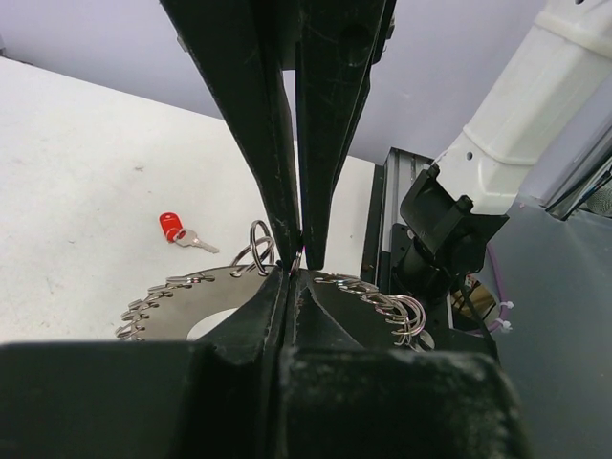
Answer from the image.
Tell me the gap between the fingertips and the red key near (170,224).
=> 32.7 centimetres
